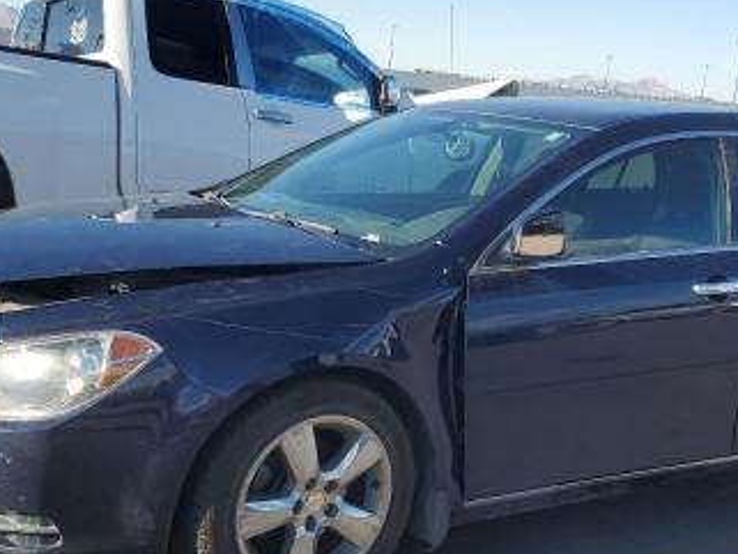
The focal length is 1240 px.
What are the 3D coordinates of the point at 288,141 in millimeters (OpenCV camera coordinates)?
(-503, -855, 8023)

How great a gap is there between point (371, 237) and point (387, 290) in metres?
0.38

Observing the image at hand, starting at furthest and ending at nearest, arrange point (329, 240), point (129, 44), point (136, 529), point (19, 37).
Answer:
1. point (19, 37)
2. point (129, 44)
3. point (329, 240)
4. point (136, 529)

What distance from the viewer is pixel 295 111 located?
8.06 metres

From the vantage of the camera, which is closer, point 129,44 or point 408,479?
point 408,479

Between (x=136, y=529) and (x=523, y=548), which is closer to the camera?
(x=136, y=529)

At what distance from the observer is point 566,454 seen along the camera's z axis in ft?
13.7

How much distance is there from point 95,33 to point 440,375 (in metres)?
4.96

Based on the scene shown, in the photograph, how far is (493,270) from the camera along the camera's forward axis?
4.00 m

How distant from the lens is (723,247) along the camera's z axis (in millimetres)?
4582

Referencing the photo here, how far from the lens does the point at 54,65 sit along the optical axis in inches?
281

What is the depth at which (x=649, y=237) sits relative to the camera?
4440 millimetres

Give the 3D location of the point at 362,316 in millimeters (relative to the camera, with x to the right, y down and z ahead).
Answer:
(-19, 118, 3729)

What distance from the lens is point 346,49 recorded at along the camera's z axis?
845cm

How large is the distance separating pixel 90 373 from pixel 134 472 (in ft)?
0.96

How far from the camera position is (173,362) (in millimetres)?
3433

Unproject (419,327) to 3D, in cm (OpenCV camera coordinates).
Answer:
(16, 16, 383)

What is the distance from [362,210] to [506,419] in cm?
97

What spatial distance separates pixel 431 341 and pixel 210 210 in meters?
1.17

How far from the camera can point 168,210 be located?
4547mm

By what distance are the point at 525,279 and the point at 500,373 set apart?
33cm

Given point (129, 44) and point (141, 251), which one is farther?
point (129, 44)

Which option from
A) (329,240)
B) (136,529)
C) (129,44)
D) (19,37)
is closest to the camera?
(136,529)
